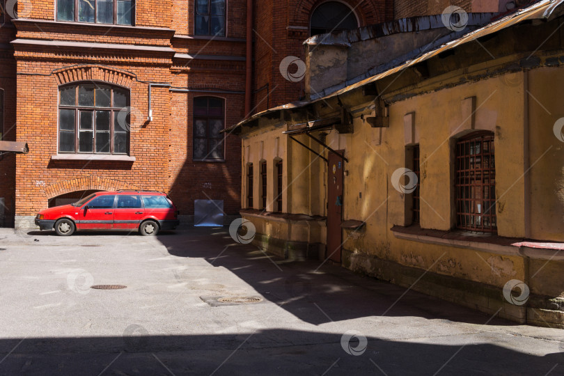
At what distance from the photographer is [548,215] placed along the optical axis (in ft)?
24.7

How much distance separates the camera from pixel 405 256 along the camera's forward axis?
1055 centimetres

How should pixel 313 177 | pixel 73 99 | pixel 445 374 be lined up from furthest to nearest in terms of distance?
pixel 73 99
pixel 313 177
pixel 445 374

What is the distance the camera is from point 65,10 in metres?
23.7

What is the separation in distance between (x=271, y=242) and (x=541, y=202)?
398 inches

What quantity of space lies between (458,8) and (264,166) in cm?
742

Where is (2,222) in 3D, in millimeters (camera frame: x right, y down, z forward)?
(-11177, 1378, 24141)

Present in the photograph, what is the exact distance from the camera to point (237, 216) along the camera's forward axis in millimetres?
26312

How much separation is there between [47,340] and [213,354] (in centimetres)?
190

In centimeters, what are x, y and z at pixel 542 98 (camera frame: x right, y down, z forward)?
(326, -112, 757)

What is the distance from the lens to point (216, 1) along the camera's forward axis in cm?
2631

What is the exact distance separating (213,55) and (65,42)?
19.7ft

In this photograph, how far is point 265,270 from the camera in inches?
511

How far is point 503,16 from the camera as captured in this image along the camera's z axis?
456 inches

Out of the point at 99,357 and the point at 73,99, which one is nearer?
the point at 99,357

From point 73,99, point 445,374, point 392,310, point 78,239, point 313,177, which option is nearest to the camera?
point 445,374

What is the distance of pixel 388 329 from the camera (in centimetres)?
738

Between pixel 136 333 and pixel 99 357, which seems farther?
pixel 136 333

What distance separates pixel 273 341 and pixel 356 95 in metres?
6.62

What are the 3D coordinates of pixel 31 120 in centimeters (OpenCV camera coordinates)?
(-957, -260, 2309)

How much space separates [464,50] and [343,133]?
4.82m

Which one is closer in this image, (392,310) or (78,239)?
(392,310)

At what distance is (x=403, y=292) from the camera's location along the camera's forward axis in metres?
10.1
